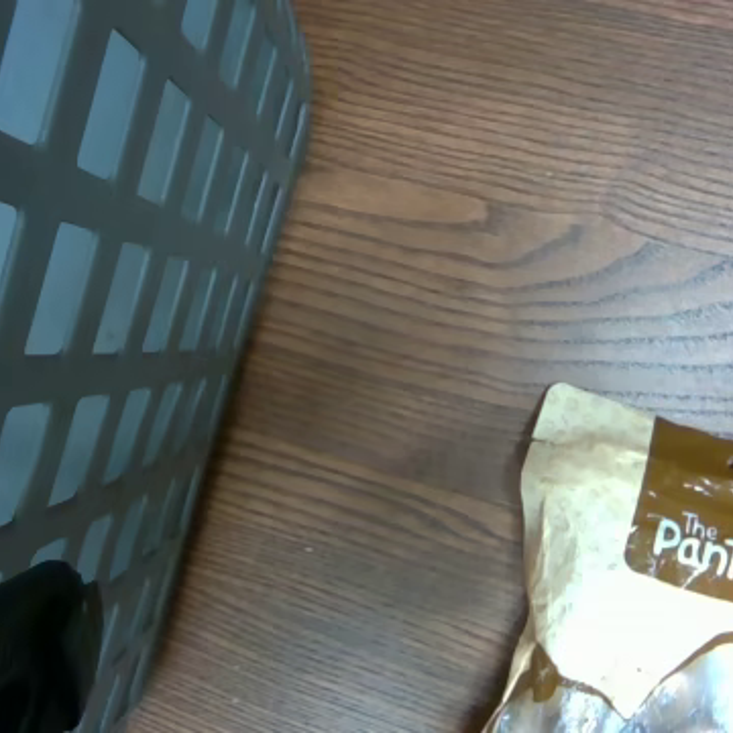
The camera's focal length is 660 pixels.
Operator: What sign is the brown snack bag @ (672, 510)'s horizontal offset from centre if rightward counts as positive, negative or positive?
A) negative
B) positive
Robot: B
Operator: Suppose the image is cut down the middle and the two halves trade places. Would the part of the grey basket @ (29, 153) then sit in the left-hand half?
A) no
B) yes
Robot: A
